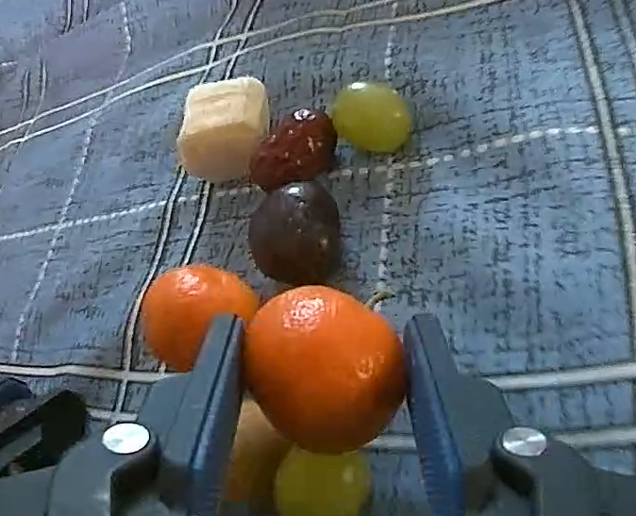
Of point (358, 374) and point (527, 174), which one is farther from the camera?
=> point (527, 174)
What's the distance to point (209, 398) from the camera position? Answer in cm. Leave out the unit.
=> 9
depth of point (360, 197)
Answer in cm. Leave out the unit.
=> 18
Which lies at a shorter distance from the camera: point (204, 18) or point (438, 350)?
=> point (438, 350)
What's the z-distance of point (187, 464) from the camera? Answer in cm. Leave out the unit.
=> 8
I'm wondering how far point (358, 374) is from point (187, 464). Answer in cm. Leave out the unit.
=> 4
